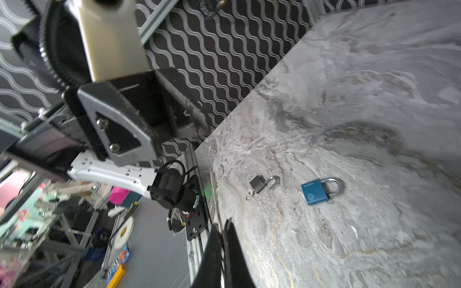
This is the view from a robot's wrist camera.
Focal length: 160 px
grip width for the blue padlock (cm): 3
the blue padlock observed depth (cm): 29
